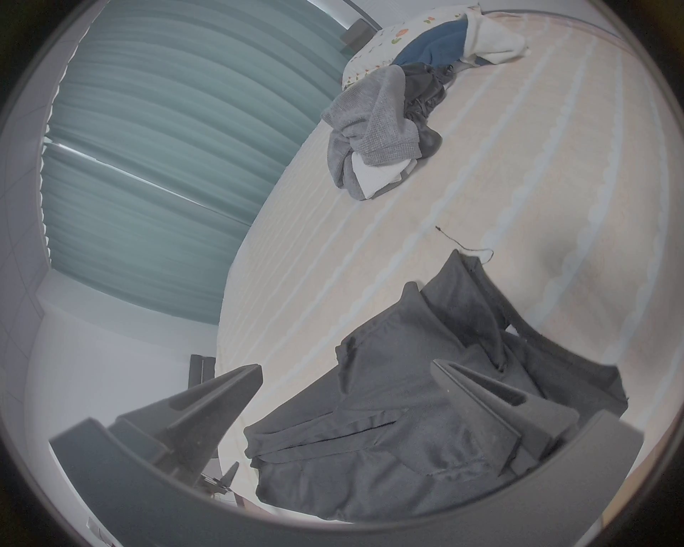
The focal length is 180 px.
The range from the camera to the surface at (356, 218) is 12.6 inches.
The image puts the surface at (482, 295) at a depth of 5.4 inches.
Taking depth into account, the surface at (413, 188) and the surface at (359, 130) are 5.0 inches apart.
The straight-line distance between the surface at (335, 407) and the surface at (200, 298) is 87.5 inches.
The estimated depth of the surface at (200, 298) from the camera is 69.7 inches.
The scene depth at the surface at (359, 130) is 9.6 inches.
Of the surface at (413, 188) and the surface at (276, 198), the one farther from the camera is the surface at (276, 198).
